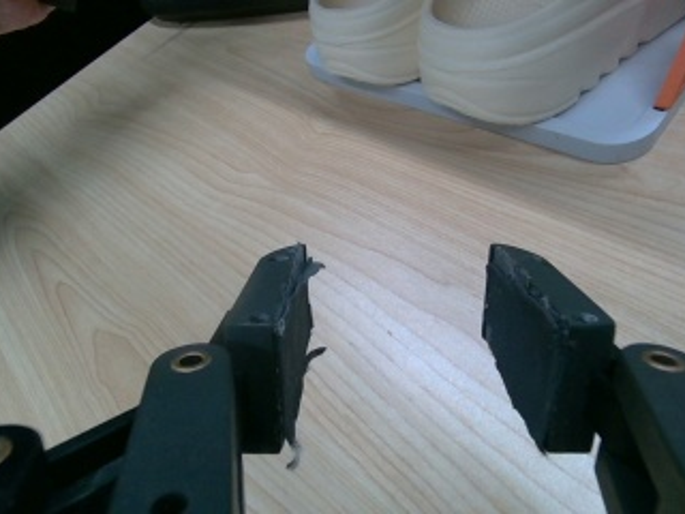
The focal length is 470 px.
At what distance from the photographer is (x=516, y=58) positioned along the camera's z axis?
0.677ft

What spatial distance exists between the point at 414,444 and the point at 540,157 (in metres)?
0.155

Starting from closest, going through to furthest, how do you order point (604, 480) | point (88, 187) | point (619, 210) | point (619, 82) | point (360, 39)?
point (604, 480) → point (619, 210) → point (619, 82) → point (360, 39) → point (88, 187)

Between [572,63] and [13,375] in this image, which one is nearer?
[572,63]

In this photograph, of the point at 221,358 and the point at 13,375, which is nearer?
the point at 221,358

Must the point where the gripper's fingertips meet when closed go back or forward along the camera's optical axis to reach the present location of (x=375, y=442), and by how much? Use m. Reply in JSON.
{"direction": "forward", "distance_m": 0.068}

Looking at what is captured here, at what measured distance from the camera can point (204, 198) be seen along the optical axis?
0.301 meters

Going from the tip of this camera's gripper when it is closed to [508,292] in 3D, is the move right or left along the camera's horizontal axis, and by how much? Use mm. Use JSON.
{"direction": "right", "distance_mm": 19}

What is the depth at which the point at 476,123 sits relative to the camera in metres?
0.260

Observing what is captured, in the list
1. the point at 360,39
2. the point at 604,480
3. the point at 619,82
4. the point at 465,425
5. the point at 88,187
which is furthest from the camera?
the point at 88,187

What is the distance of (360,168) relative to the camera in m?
0.272

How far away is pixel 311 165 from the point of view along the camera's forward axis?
287mm

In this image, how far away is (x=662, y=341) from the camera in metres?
0.168

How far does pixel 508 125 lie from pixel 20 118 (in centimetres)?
46.2

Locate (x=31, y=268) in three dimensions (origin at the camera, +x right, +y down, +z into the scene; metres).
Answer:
(-0.207, 0.008, 0.316)

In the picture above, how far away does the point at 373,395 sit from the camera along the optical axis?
192 mm

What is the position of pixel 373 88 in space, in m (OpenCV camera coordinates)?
(0.020, -0.110, 0.303)

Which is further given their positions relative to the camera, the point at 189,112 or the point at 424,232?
the point at 189,112

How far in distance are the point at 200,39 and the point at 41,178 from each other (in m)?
0.188

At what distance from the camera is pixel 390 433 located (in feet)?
0.593

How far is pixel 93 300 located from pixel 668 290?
0.963 ft

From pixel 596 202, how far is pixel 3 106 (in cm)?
57.1

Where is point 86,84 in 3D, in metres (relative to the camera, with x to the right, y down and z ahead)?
(-0.250, -0.169, 0.462)

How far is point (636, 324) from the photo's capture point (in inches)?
6.84

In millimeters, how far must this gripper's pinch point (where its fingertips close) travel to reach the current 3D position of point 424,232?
123

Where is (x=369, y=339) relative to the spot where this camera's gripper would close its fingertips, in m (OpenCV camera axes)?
(-0.001, 0.030, 0.095)

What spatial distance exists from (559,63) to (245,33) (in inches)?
11.95
